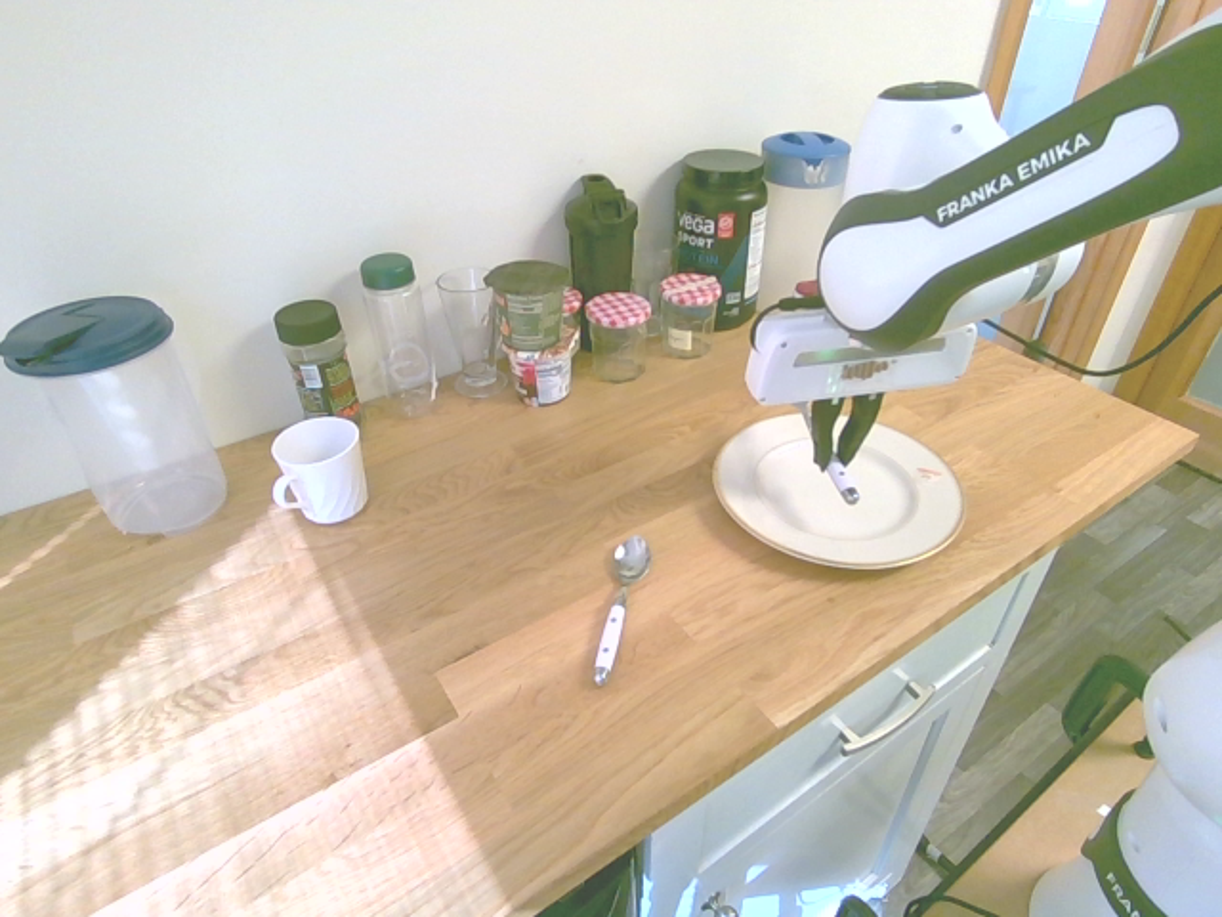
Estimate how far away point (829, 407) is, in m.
0.683
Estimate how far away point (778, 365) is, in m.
0.633
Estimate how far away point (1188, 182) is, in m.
0.331
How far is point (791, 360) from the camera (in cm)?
63.2
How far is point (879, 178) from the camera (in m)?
0.533
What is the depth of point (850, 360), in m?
0.643
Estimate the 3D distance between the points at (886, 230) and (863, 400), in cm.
26.2
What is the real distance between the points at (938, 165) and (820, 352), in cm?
17.1
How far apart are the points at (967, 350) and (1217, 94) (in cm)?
35.1
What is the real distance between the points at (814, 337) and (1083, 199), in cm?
26.6
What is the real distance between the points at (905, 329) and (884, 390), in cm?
22.4
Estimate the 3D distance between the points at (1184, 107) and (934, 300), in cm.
14.1
